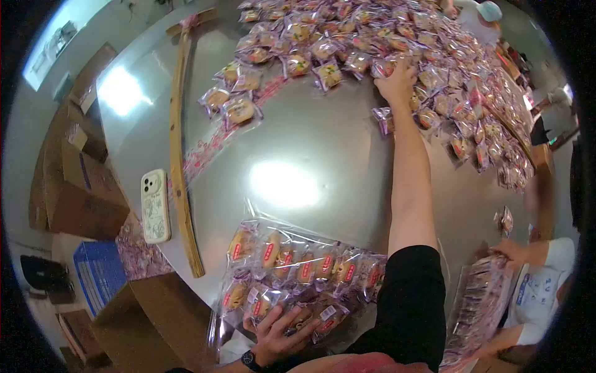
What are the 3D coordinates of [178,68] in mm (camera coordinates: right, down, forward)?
(-339, -338, 405)

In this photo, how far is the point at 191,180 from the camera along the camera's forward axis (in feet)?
1.221

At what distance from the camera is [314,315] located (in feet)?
0.903

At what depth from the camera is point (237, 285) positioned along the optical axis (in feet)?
0.872

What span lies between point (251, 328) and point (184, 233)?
0.711 ft

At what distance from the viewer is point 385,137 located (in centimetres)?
38.5

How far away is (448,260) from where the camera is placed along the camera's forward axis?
32.0 cm

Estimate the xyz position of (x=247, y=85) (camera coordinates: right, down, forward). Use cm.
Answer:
(-11.1, -23.8, 40.4)

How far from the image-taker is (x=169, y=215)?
354 mm

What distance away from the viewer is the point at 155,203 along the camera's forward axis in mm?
347

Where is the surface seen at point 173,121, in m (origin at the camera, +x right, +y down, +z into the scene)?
(-0.289, -0.152, 0.371)

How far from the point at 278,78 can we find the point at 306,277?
1.510 feet

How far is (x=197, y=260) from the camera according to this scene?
1.052 feet

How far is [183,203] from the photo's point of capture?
33.8cm
